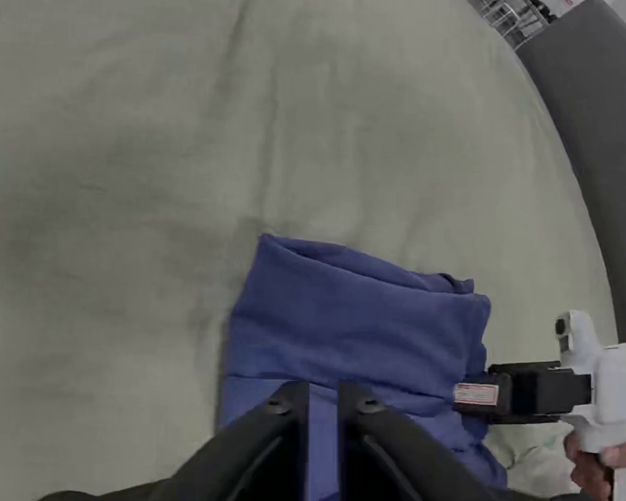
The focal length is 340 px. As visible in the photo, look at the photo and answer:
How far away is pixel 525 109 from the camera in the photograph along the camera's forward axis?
2.584 feet

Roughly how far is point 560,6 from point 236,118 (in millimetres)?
8759

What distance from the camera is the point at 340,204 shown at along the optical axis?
10.63 inches

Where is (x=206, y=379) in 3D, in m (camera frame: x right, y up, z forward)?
(-0.058, -0.071, 0.175)

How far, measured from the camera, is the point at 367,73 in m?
0.363

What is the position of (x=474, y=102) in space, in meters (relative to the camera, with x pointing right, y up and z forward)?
(0.295, 0.267, 0.541)

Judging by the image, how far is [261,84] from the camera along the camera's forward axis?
26.4 centimetres

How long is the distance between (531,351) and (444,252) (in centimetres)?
21.0

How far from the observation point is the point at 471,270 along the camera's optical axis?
0.346 m

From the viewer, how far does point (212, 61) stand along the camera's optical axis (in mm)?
243

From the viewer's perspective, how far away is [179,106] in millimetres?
216

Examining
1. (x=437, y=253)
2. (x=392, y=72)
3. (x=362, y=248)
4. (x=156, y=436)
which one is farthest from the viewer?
(x=392, y=72)

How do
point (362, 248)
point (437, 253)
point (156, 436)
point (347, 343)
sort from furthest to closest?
point (437, 253), point (362, 248), point (347, 343), point (156, 436)

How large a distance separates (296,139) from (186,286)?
0.148m

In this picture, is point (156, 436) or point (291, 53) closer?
point (156, 436)

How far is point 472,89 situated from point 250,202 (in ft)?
1.827

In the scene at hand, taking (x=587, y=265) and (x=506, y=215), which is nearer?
(x=506, y=215)

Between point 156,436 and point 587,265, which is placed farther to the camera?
point 587,265

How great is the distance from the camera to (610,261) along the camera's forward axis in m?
0.794

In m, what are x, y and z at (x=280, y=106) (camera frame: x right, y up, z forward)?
(-0.028, 0.120, 0.268)

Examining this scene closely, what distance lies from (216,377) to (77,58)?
23.4 centimetres

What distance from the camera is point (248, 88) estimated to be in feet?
0.836

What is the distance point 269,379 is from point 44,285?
5.29 inches
